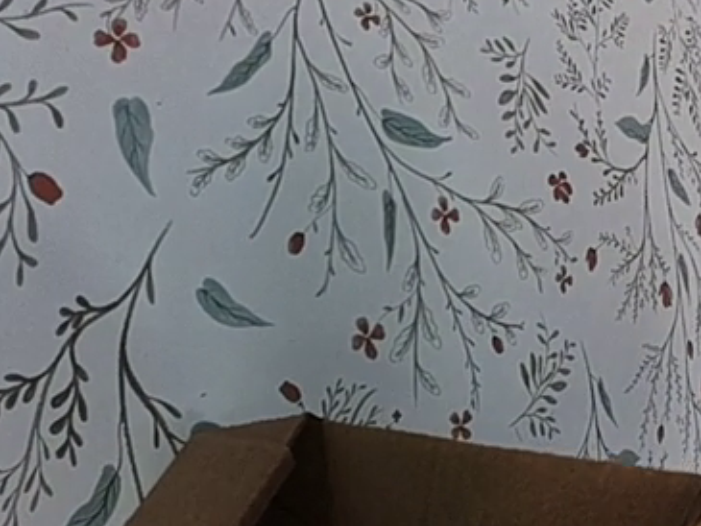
Question: Check which of the spot at (559, 286) and the spot at (87, 277) is farther from the camera.
Answer: Comparing how far the spot at (559, 286) and the spot at (87, 277) are from the camera, the farther is the spot at (559, 286).

Question: Check which of the spot at (70, 119) and the spot at (386, 363) is farther from the camera.
Answer: Comparing how far the spot at (70, 119) and the spot at (386, 363) are from the camera, the farther is the spot at (386, 363).

Question: Check which of the spot at (494, 206) and the spot at (168, 22) is farther from the camera.
Answer: Comparing how far the spot at (494, 206) and the spot at (168, 22) are from the camera, the farther is the spot at (494, 206).

Question: How far into the scene is the spot at (171, 246), counting from the camera?
Answer: The spot at (171, 246) appears at a camera distance of 7.7 inches.

Question: Quick check: how far is the spot at (70, 119) from the spot at (494, 206)?
Answer: The distance of the spot at (70, 119) from the spot at (494, 206) is about 6.8 inches.

